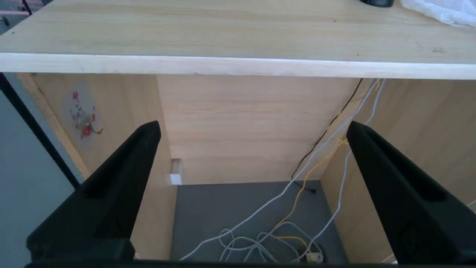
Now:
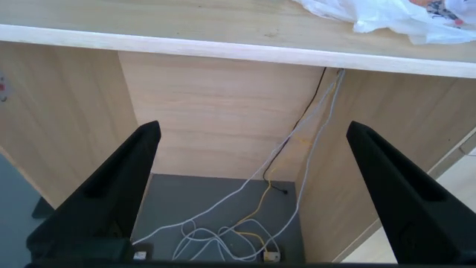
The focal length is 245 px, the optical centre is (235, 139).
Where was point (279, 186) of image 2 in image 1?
[306, 185]
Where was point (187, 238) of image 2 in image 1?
[227, 249]
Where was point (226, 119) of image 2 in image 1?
[261, 125]
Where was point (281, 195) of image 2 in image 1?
[310, 194]
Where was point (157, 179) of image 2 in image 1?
[183, 192]
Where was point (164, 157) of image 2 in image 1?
[194, 167]
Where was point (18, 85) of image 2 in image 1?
[102, 115]
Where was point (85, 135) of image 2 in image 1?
hidden
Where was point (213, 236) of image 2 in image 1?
[254, 243]
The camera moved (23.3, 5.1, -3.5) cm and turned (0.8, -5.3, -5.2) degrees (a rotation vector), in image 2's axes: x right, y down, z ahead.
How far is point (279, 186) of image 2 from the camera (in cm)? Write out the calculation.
Match in image 1: (306, 185)
Lens distortion: small
Without the rotation = (306, 185) rotated by (-0.8, 5.3, 5.2) degrees = (327, 198)
Shift in x = 327 - 279 = 48 px
Pixels from centre = 327 - 235 = 92 px
Depth = (focal length * move right - pixels from centre * move ahead) / shift = (245 * 23.3 - 92 * (-3.5)) / 48 = (5708.5 - (-322)) / 48 = 6030.5 / 48 = 125.6 cm
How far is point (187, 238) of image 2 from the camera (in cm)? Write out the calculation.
Match in image 1: (227, 249)
Lens distortion: small
Without the rotation = (227, 249) rotated by (-0.8, 5.3, 5.2) degrees = (240, 253)
Shift in x = 240 - 187 = 53 px
Pixels from centre = 240 - 235 = 5 px
Depth = (focal length * move right - pixels from centre * move ahead) / shift = (245 * 23.3 - 5 * (-3.5)) / 53 = (5708.5 - (-17.5)) / 53 = 5726 / 53 = 108.0 cm
